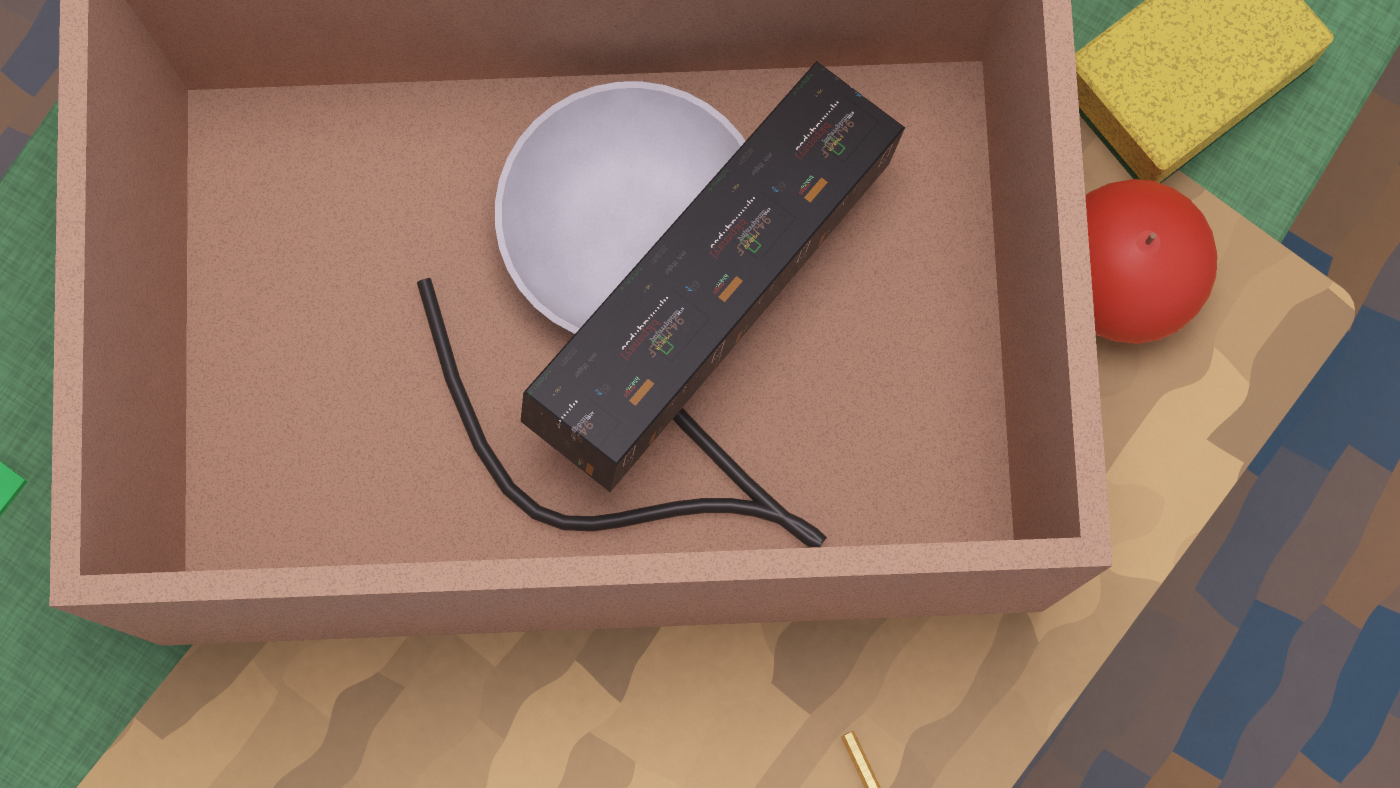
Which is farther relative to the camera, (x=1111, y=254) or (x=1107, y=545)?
(x=1111, y=254)

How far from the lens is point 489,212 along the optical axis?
1004mm

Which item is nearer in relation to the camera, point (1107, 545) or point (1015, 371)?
point (1107, 545)

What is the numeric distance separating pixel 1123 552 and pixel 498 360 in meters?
0.285

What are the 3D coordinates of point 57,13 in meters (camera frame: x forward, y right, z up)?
(1.810, -0.517, 0.306)

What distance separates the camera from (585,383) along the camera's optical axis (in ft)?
2.930

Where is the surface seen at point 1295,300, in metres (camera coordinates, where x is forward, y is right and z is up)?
(0.999, 0.264, 0.041)

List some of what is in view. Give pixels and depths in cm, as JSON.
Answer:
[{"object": "box", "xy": [710, 276], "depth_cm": 91.4}]

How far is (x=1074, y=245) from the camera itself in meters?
0.828

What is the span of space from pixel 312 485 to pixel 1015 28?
358 mm

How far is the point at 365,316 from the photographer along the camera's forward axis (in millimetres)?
994

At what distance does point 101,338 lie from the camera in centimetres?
84.7

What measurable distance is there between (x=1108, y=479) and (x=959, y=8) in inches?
8.44

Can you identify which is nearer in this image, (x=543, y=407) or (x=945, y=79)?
(x=543, y=407)

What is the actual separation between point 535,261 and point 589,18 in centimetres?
11.0

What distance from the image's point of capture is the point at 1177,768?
5.558 feet

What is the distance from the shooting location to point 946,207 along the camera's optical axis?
1004 mm

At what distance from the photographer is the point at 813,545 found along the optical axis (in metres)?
0.969
